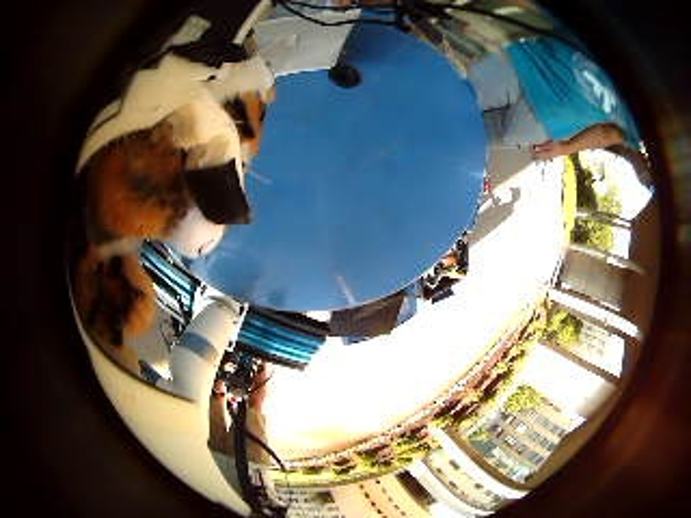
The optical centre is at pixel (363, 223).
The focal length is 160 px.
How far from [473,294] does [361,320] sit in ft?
6.47

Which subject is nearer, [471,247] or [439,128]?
[439,128]

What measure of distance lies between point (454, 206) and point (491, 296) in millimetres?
2724

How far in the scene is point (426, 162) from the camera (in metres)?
0.37

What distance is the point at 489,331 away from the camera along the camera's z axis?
239.0 cm

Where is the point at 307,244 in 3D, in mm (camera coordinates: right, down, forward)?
(-103, 12, 313)

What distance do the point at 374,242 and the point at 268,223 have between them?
0.22 meters

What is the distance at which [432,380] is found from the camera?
6.527 ft

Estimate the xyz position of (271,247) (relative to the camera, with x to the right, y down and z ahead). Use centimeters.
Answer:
(-17.1, 1.5, 28.9)

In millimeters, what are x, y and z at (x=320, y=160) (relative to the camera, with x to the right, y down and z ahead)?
(-76, -152, 290)

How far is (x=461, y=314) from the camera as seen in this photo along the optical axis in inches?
71.70

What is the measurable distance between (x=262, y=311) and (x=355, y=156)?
0.42 metres

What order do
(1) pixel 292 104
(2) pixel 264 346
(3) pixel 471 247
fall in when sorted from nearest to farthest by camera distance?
(1) pixel 292 104 < (2) pixel 264 346 < (3) pixel 471 247

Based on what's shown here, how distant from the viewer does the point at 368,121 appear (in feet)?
0.99

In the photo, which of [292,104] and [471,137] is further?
[471,137]

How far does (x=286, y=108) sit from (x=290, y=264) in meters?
0.31

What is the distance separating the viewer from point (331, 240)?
32.7 centimetres

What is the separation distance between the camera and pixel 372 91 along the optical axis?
0.29m

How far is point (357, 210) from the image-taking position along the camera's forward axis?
33.3 centimetres

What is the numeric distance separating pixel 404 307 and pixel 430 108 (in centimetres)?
87.9

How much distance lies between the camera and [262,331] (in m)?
0.34

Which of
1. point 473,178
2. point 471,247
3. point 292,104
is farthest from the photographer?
point 471,247

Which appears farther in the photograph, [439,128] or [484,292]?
[484,292]
